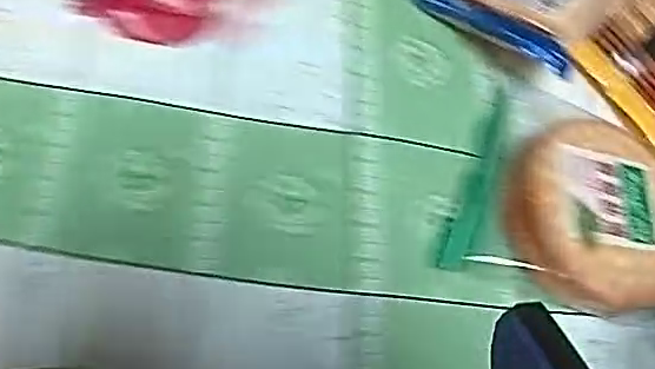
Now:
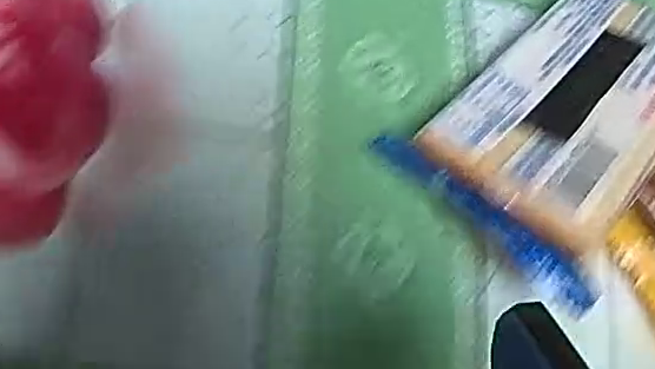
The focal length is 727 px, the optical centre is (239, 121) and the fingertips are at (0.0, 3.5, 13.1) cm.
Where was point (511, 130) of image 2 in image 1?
out of view
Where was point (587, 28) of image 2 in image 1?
out of view
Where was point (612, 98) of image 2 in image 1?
out of view
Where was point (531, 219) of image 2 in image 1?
[524, 20]
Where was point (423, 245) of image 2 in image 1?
[451, 56]
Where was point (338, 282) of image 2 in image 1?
[396, 69]
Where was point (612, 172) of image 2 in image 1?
[576, 2]
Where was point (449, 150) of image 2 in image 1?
out of view
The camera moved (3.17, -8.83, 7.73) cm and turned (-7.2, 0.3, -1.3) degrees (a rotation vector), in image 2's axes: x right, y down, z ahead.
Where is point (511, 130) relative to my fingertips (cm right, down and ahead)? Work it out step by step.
Same point in image 1: out of view, so can't triangulate
Estimated depth ≈ 18.1 cm
Right of the camera ≈ 7.1 cm
Down from the camera ≈ 0.2 cm
Offset = (right, down, depth) - fingertips = (7.1, 0.2, 18.1) - (0.0, 3.5, 13.1) = (7.1, -3.3, 5.0) cm
Between the fingers? no
